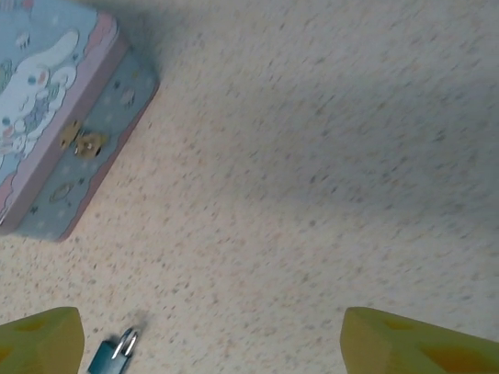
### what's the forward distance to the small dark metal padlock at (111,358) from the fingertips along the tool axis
4.3 in.

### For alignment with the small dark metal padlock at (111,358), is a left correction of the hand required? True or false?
True.

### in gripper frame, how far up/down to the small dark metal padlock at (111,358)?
Down: 5.9 in.

